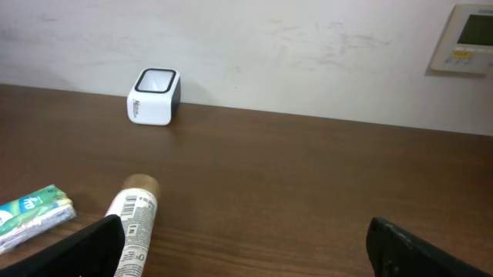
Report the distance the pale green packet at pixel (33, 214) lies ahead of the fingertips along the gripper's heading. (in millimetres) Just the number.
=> 137
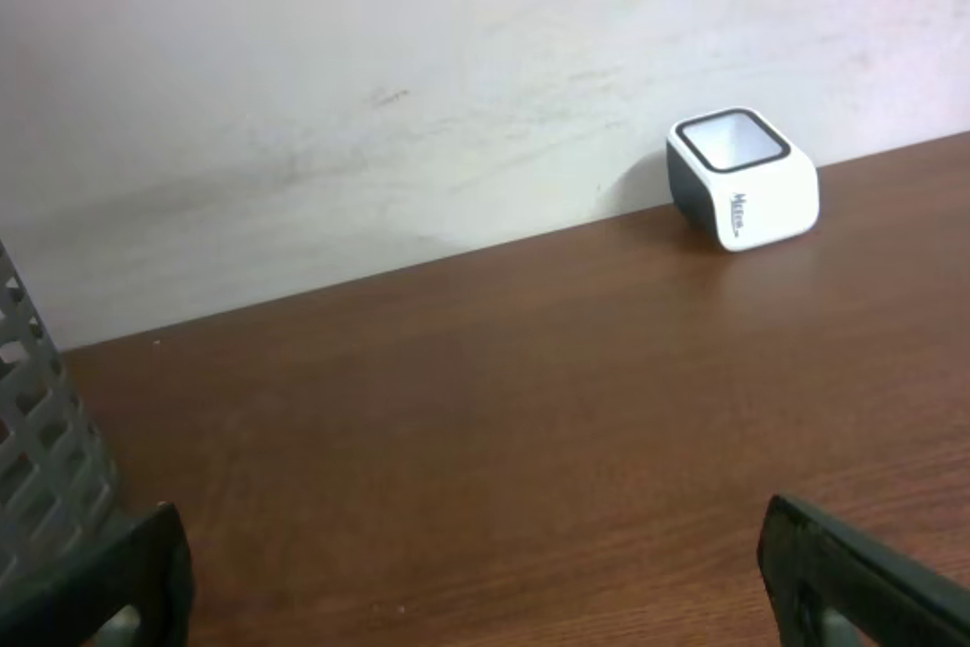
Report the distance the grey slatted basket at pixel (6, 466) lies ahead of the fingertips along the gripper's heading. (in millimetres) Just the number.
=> 144
